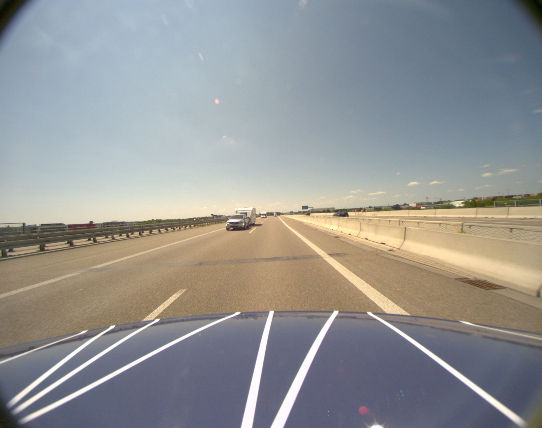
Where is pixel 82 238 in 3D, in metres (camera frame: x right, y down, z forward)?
(-11.10, 1.31, 11.12)

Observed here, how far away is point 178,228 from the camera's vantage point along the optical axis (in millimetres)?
25516

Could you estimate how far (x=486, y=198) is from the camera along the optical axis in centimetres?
7468

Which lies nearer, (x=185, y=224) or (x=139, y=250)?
(x=139, y=250)

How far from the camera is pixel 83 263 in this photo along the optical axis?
287 inches

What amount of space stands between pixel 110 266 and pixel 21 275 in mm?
2284

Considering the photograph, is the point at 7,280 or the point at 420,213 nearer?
the point at 7,280

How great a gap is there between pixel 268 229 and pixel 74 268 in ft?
48.0

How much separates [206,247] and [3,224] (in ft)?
69.3

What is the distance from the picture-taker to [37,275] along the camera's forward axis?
593 centimetres

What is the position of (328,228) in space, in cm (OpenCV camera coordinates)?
(473, 102, 1602)

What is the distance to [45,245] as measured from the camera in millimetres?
9341

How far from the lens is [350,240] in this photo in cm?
1020

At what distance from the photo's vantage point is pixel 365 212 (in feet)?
183

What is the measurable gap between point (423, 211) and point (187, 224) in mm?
37418

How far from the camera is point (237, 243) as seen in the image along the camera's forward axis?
11000 mm

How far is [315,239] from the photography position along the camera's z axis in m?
11.7

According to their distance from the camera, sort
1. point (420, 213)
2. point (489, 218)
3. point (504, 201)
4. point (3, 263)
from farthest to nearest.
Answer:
point (504, 201)
point (420, 213)
point (489, 218)
point (3, 263)

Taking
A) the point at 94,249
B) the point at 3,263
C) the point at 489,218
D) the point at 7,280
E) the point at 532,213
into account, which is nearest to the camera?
the point at 7,280

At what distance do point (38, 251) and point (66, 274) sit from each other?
7.24 m

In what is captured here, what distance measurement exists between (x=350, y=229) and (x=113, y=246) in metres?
14.2

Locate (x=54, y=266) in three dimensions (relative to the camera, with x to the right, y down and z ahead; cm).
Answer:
(-796, 184, 697)

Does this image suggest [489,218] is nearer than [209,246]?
No
